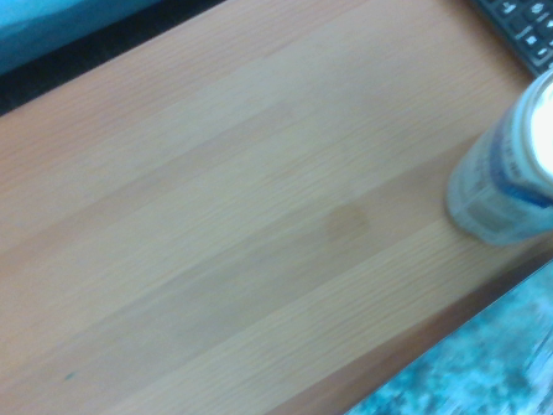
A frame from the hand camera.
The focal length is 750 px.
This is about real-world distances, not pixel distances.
As the crow flies, the spot at pixel (224, 87) to the spot at pixel (363, 280) is 13.4cm.
From the spot at pixel (37, 181) to the spot at pixel (123, 257) it is 6.3cm.
Seen from the camera, the spot at pixel (123, 257) lies at a depth of 41.2cm.
The distance between the camera and the spot at pixel (363, 280) comes out to 40.8cm.
From where the picture was taken, the spot at pixel (37, 181) is about 42.0cm away.
The spot at pixel (32, 317) has a depth from the camera of 40.7cm.
